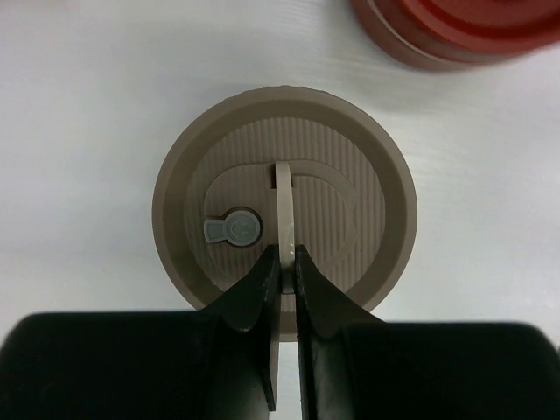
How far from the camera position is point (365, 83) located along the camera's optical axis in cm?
19.0

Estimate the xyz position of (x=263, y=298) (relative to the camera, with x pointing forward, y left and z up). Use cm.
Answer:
(8.8, 0.5, -2.3)

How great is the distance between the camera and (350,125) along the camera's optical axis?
0.453 feet

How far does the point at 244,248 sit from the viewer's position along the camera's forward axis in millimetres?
153

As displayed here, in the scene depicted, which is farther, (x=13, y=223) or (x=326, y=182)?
(x=13, y=223)

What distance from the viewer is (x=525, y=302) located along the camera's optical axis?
0.224 m

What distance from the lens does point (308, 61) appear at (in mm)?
187

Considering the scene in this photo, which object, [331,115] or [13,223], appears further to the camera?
[13,223]

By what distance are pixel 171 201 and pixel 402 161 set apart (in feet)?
0.321

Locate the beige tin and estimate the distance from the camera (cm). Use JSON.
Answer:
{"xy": [367, 175], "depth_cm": 14.7}

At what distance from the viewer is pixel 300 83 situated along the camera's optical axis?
0.190 metres

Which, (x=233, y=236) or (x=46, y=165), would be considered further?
(x=46, y=165)

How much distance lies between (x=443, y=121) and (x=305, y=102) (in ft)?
0.341

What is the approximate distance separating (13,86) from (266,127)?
0.512 ft

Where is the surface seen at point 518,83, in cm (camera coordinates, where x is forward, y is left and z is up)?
(19.1, -13.2, 7.2)

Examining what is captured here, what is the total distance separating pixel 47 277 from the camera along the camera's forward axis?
21.9 cm

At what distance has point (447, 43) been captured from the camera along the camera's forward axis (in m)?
0.130

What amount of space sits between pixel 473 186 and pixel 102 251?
0.763ft
